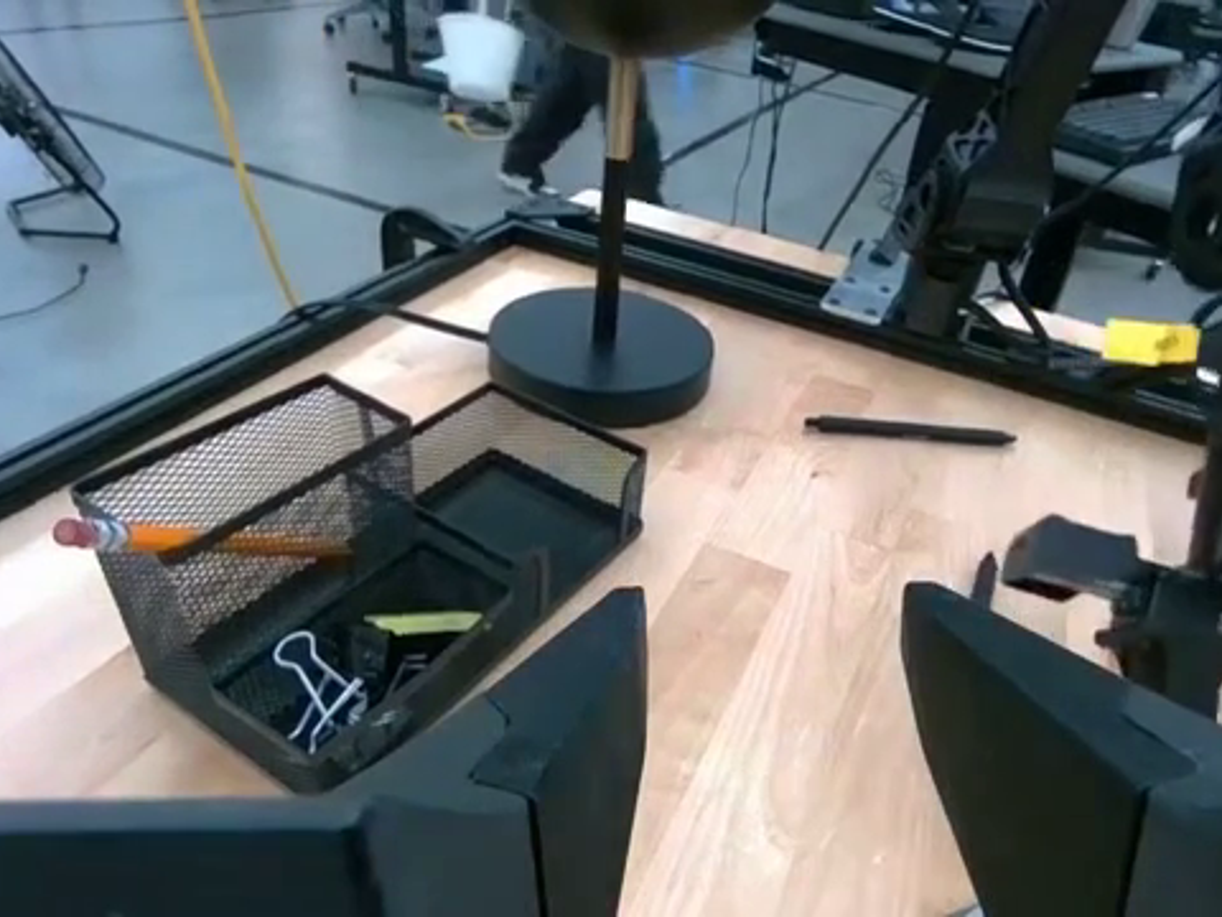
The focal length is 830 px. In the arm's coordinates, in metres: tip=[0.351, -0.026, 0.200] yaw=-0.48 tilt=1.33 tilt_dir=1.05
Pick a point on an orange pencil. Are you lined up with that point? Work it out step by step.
Orange pencil: at (80, 533)
Spot straight below the gripper: below the picture
Gap right in the picture ≈ -0.165 m
Gap up in the picture ≈ 0.094 m
Picture right, in the arm's axes = (cos(yaw), sin(yaw)) = (cos(-0.48), sin(-0.48)) = (0.887, -0.462)
Picture up, in the arm's axes = (-sin(yaw), cos(yaw)) = (0.462, 0.887)
Move = gap right × picture right + gap up × picture up = -0.165 × (0.887, -0.462) + 0.094 × (0.462, 0.887) = (-0.103, 0.160) m
Target = tip + move = (0.351, -0.026) + (-0.103, 0.160) = (0.248, 0.134) m
Length of the move = √((-0.103)² + 0.160²) = 0.190 m
Lined up (within 0.02 m)? 0.190 ≥ 0.02, so no
